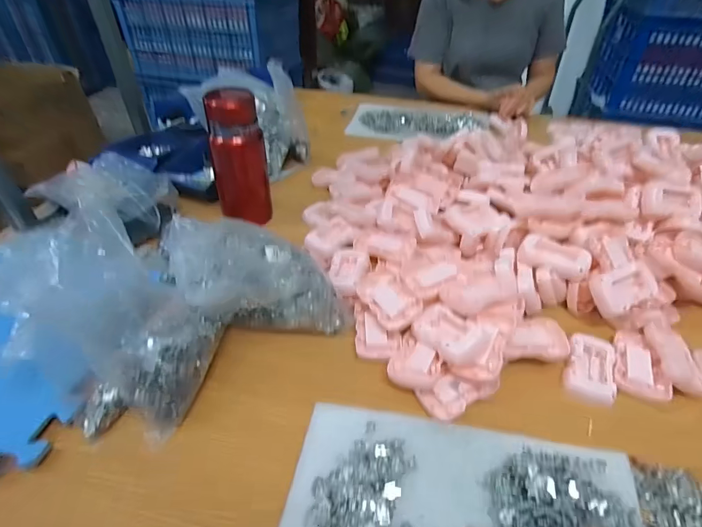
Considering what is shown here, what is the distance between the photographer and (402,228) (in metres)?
0.635

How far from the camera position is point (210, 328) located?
1.509 feet

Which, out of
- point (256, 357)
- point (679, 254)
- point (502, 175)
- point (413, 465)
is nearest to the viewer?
point (413, 465)

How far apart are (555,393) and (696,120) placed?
2.511 meters

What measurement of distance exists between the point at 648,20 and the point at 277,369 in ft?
8.250

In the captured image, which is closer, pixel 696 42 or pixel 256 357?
pixel 256 357

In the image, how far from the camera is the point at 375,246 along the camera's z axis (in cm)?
61.5

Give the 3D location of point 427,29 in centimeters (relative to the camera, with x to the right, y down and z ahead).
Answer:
(22.6, -68.9, 121.1)

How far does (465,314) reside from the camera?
0.483 metres

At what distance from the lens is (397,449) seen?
39.7 cm

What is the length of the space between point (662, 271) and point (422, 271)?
32.4cm

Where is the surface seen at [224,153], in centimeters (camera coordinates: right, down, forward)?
(-19.4, -16.8, 63.0)

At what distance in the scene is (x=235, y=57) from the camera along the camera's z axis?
2.396 meters

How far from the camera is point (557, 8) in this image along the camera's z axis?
1.180 m

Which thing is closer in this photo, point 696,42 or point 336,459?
point 336,459

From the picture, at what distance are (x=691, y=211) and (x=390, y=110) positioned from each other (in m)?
0.702

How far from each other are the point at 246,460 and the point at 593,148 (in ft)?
2.399

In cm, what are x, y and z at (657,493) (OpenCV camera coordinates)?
(28.0, 21.0, 37.6)

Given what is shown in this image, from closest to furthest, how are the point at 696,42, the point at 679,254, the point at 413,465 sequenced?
the point at 413,465 < the point at 679,254 < the point at 696,42

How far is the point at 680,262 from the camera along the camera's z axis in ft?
1.827

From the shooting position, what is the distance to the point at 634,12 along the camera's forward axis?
2043mm

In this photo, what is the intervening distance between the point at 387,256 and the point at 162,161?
59.5 cm

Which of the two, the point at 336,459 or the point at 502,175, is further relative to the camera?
the point at 502,175
